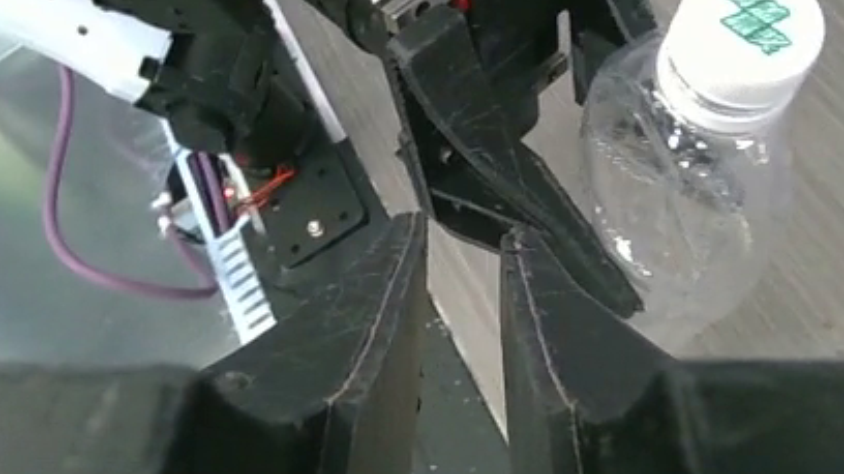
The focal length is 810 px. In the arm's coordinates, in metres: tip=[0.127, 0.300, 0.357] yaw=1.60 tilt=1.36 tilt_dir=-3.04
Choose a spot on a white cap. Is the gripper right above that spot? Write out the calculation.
White cap: pixel (741, 48)
Spot straight below the gripper: (665, 446)
Gap right in the image ≈ 0.055 m
Gap up in the image ≈ 0.038 m
Image right, in the arm's axes = (cos(yaw), sin(yaw)) = (cos(1.60), sin(1.60)) = (-0.029, 1.000)
Image up, in the arm's axes = (-sin(yaw), cos(yaw)) = (-1.000, -0.029)
Move = gap right × image right + gap up × image up = 0.055 × (-0.029, 1.000) + 0.038 × (-1.000, -0.029) = (-0.040, 0.054) m
New position = tip + move = (0.127, 0.300) + (-0.040, 0.054) = (0.087, 0.354) m
Length of the move = √((-0.040)² + 0.054²) = 0.067 m
Lined up (within 0.02 m)? 0.067 ≥ 0.02, so no
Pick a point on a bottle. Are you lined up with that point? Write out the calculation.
Bottle: pixel (685, 156)
Spot straight below the gripper: (665, 446)
Gap right in the image ≈ 0.040 m
Gap up in the image ≈ 0.036 m
Image right, in the arm's axes = (cos(yaw), sin(yaw)) = (cos(1.60), sin(1.60)) = (-0.029, 1.000)
Image up, in the arm's axes = (-sin(yaw), cos(yaw)) = (-1.000, -0.029)
Move = gap right × image right + gap up × image up = 0.040 × (-0.029, 1.000) + 0.036 × (-1.000, -0.029) = (-0.037, 0.039) m
New position = tip + move = (0.127, 0.300) + (-0.037, 0.039) = (0.090, 0.339) m
Length of the move = √((-0.037)² + 0.039²) = 0.054 m
Lined up (within 0.02 m)? 0.054 ≥ 0.02, so no
